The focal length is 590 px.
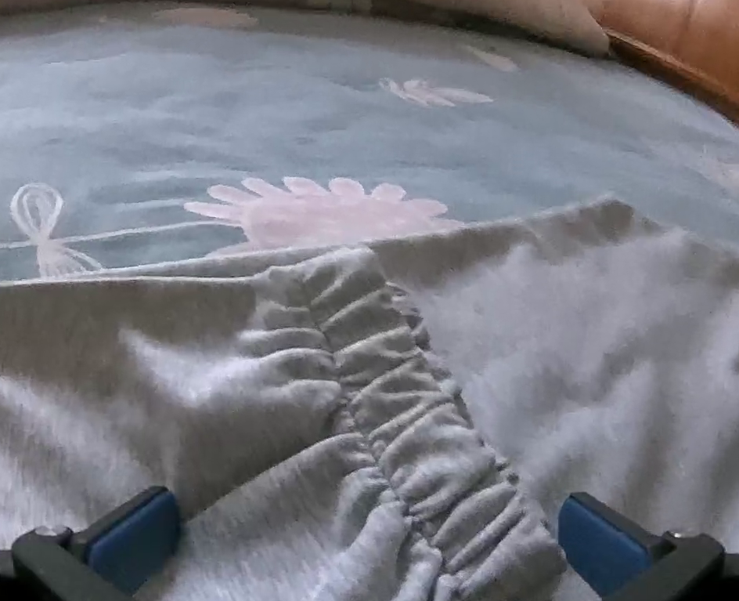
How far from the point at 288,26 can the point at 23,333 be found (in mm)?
652

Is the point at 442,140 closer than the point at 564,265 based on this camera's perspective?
No

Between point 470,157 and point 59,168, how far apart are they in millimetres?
269

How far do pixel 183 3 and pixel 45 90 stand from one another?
46.9cm

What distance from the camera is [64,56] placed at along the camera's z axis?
486mm

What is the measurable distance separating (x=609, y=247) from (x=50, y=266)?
0.28 metres

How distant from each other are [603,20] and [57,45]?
1.14 meters

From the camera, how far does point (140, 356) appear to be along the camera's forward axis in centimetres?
17.0

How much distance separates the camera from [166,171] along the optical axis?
306 mm

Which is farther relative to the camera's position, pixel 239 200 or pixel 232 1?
pixel 232 1

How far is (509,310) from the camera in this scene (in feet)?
0.79

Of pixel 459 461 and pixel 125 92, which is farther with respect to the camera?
pixel 125 92

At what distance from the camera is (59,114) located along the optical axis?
35.8 cm

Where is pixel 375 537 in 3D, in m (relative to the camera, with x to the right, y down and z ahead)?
(0.001, 0.054, 0.128)

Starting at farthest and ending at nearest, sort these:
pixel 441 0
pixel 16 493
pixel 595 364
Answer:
pixel 441 0 → pixel 595 364 → pixel 16 493

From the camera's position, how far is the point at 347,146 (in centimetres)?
37.9

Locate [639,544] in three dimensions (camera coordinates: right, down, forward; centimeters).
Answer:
(5.0, 4.4, 9.3)

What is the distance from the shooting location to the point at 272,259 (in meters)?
0.23

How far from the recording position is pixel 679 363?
0.24 m

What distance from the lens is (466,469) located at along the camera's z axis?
0.14m

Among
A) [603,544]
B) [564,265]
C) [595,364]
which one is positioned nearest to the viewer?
[603,544]

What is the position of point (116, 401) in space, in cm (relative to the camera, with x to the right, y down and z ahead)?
(-7.5, 2.9, 16.0)

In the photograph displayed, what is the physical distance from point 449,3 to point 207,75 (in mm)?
647
